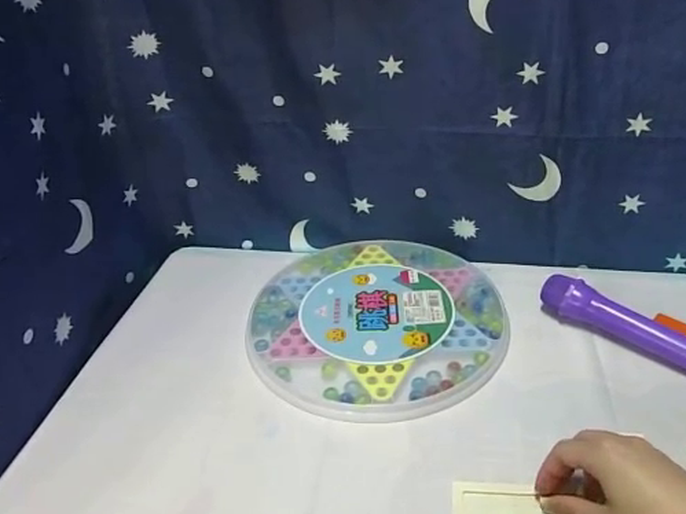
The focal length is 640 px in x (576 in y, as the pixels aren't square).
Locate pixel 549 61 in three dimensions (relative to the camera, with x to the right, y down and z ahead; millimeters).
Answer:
(222, -231, 651)

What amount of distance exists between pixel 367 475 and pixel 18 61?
0.497 meters

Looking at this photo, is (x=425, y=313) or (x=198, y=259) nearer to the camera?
(x=425, y=313)

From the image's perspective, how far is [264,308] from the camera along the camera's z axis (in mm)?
746

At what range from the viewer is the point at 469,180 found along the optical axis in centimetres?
75.3

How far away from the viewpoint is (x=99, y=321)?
76.4 centimetres

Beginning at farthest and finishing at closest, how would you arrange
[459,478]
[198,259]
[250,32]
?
[198,259], [250,32], [459,478]

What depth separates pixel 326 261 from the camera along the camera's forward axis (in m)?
0.817

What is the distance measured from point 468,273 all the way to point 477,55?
0.285 metres

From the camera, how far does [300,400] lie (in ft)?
2.106

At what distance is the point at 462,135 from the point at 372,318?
24.9cm

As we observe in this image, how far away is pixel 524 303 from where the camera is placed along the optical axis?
73.1cm

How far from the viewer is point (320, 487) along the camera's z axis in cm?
57.2

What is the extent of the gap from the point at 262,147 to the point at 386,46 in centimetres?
21.5

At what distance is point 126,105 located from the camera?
0.757 m

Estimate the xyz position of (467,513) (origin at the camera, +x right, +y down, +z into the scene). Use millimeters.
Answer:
(99, 222, 542)

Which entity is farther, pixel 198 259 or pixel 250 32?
pixel 198 259

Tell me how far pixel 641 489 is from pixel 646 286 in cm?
35.8

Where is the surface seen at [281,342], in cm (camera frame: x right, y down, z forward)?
(-6.3, 9.6, 69.9)

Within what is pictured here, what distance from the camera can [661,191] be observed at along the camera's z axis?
72.3 centimetres

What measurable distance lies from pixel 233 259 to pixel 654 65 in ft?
1.855

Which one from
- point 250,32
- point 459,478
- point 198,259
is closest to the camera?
point 459,478
